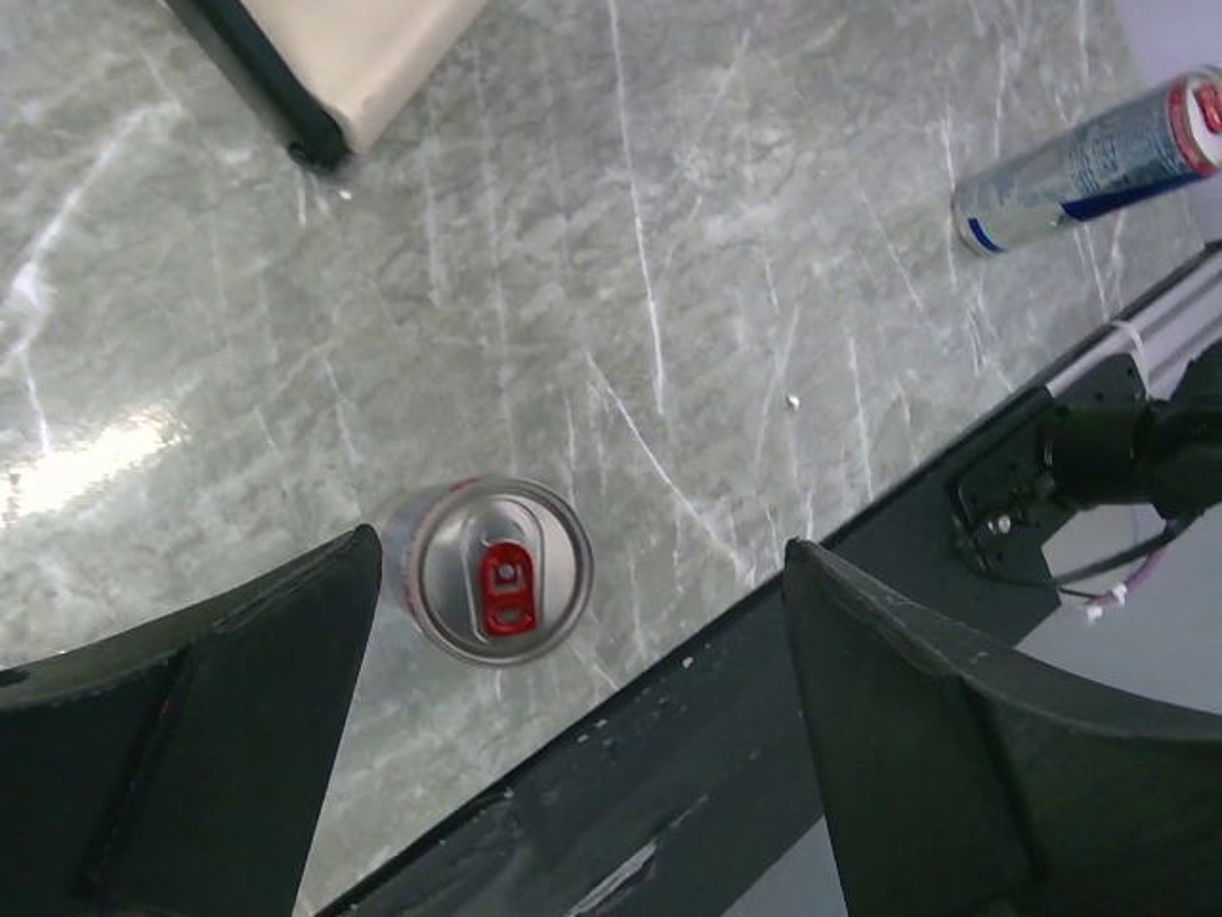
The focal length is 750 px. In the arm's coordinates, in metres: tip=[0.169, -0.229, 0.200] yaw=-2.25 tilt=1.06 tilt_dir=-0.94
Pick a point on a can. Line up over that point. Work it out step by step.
Can: at (1156, 144)
Going straight down, the gripper lands at: (496, 551)
Offset right in the image ≈ 0.322 m
Offset up in the image ≈ 0.201 m
Image right, in the arm's axes = (cos(yaw), sin(yaw)) = (cos(-2.25), sin(-2.25)) = (-0.628, -0.778)
Image up, in the arm's axes = (-sin(yaw), cos(yaw)) = (0.778, -0.628)
Move = offset right × image right + offset up × image up = 0.322 × (-0.628, -0.778) + 0.201 × (0.778, -0.628) = (-0.046, -0.377) m
New position = tip + move = (0.169, -0.229) + (-0.046, -0.377) = (0.123, -0.606) m
Distance to move = √((-0.046)² + (-0.377)²) = 0.380 m
Lined up to begin with (within 0.02 m)? 0.380 ≥ 0.02, so no
